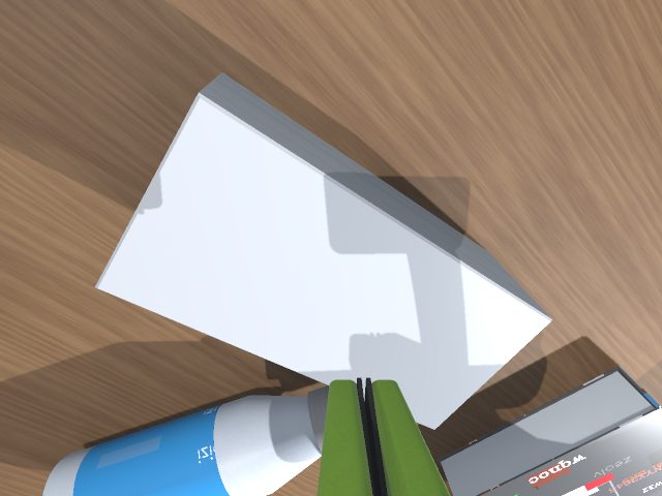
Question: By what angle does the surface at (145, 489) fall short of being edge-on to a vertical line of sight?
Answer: 49 deg

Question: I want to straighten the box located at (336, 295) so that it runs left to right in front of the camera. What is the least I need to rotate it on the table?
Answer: 35 deg

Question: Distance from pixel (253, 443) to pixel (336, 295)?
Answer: 3.6in

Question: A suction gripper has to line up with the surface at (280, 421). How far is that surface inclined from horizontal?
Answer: 72 deg

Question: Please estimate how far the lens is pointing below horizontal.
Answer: 61 deg

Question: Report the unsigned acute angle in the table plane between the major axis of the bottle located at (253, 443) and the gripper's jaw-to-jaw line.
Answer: 19 deg

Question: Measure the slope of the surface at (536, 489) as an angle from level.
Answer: 0 deg

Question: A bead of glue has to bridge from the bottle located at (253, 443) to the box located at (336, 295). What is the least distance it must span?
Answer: 1.0in

